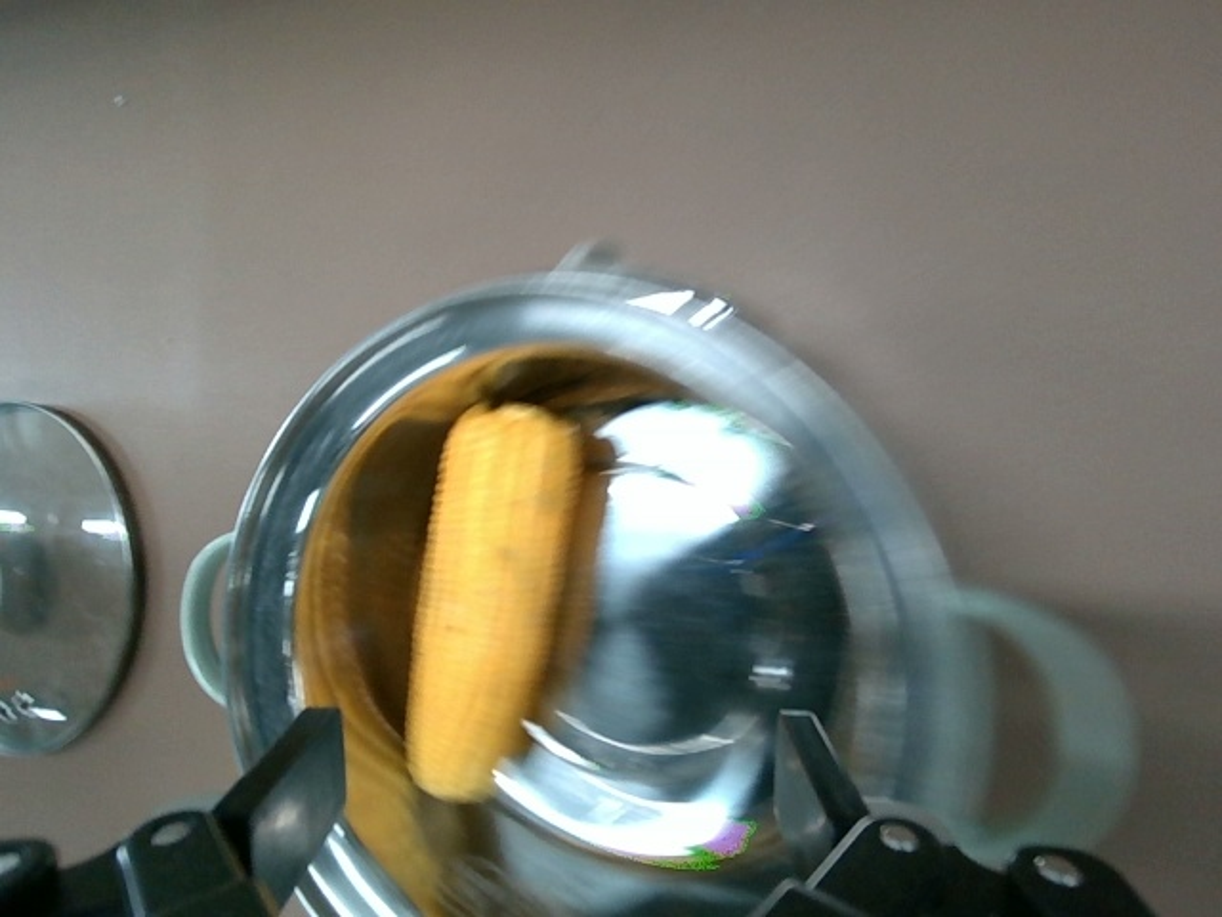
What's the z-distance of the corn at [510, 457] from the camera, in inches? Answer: about 11.5 in
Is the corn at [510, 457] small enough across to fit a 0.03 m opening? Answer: nope
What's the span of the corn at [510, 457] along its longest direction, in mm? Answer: about 166 mm
